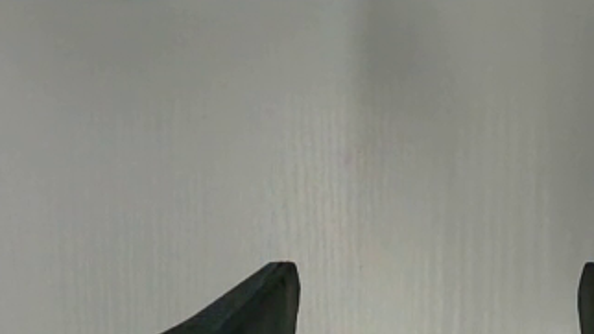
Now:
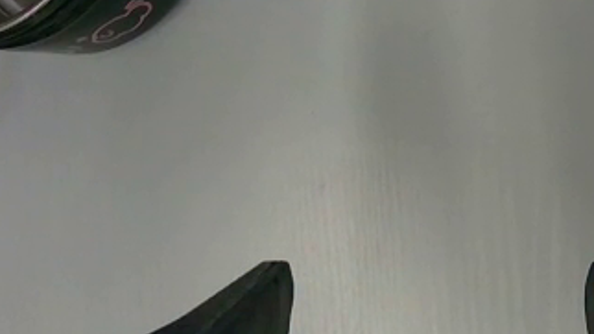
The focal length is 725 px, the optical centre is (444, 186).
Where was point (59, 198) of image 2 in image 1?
[67, 149]
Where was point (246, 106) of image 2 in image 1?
[274, 66]
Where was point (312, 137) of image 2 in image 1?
[343, 105]
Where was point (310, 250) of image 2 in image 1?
[334, 223]
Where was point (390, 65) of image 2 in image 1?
[432, 35]
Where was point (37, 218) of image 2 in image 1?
[42, 169]
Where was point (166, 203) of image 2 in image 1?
[182, 163]
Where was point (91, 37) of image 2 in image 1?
out of view
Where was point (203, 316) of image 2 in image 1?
on the gripper
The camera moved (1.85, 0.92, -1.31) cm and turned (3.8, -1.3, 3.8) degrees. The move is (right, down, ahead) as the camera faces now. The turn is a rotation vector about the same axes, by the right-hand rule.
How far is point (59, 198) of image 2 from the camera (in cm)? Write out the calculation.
Same point in image 1: (67, 149)
Lens distortion: small
Corrected for the turn = (67, 149) rotated by (-3.8, 1.3, -3.8) degrees = (88, 221)
Disparity in x = 88 - 59 = 29 px
Pixels from centre = 88 - 444 = -356 px
Depth = (focal length × move right - pixels from centre × move ahead) / disparity = (725 × 1.85 - (-356) × (-1.31)) / 29 = (1341.25 - 466.36) / 29 = 874.89 / 29 = 30.2 cm
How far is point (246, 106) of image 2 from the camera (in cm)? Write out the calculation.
Same point in image 1: (274, 66)
Lens distortion: small
Corrected for the turn = (274, 66) rotated by (-3.8, 1.3, -3.8) degrees = (287, 126)
Disparity in x = 287 - 246 = 41 px
Pixels from centre = 287 - 444 = -157 px
Depth = (focal length × move right - pixels from centre × move ahead) / disparity = (725 × 1.85 - (-157) × (-1.31)) / 41 = (1341.25 - 205.67) / 41 = 1135.58 / 41 = 27.7 cm
